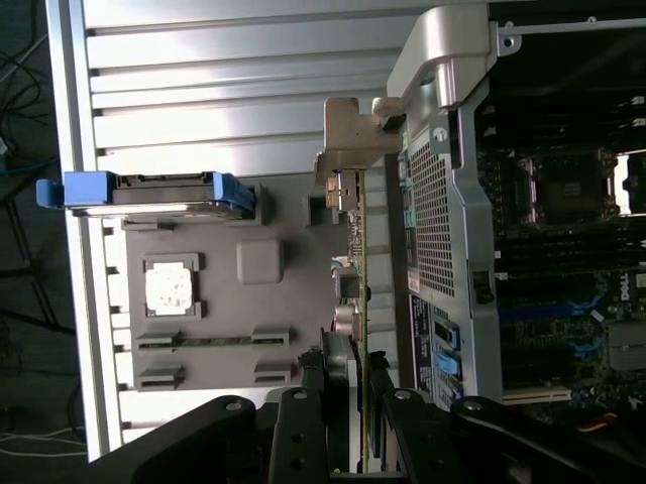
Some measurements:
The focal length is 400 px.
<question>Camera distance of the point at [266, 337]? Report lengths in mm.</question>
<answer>375</answer>
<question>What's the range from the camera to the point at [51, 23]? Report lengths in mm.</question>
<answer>399</answer>
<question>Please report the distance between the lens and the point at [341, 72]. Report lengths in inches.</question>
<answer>15.7</answer>
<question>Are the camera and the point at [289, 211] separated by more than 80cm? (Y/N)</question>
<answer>N</answer>
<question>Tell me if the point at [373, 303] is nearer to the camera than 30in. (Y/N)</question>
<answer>Y</answer>
